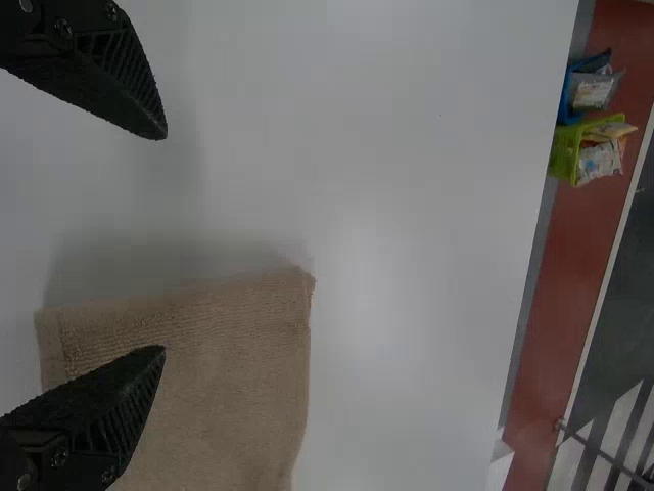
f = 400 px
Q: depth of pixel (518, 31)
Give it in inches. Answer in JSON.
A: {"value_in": 13.9}
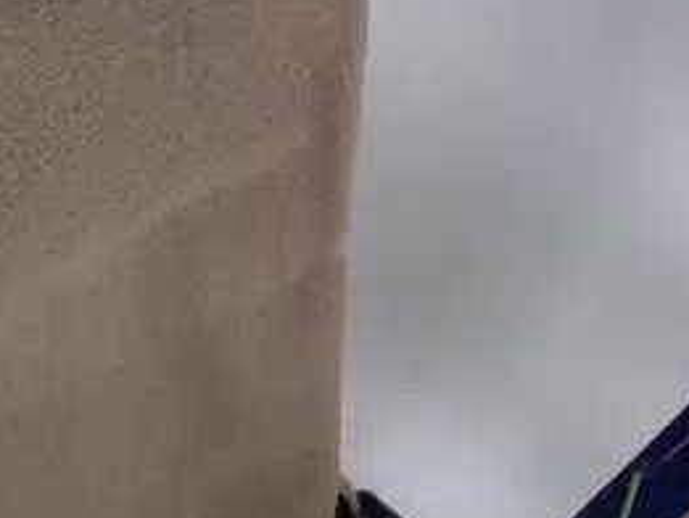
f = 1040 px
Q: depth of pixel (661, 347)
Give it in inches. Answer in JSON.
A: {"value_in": 29.0}
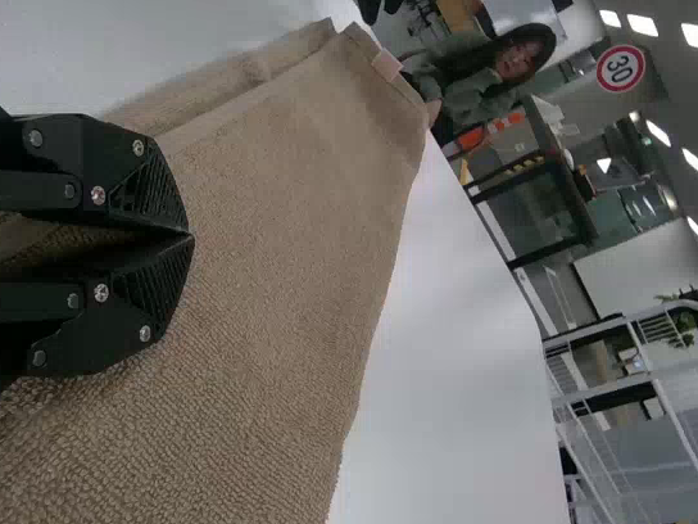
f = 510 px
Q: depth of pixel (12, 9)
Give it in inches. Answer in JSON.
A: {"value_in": 7.6}
